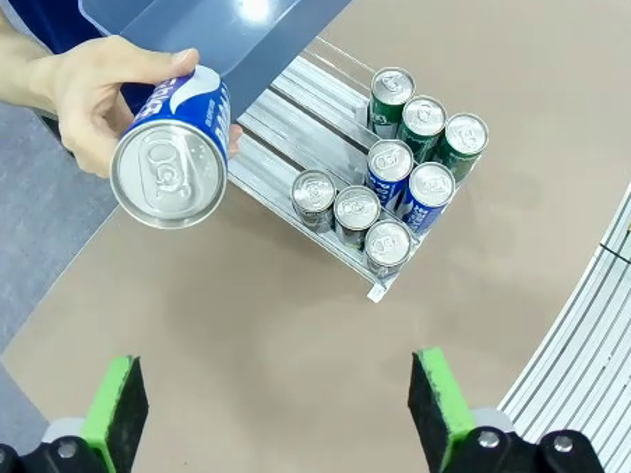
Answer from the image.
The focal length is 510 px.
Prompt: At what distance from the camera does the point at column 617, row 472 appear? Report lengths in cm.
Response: 70.1

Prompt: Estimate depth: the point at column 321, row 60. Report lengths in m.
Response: 0.734

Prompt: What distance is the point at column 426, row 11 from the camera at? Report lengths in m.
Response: 0.746

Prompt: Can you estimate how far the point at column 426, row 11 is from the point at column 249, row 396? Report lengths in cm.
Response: 64.4

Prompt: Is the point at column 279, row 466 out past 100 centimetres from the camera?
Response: No

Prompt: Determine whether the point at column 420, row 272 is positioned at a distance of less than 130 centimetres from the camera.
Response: Yes

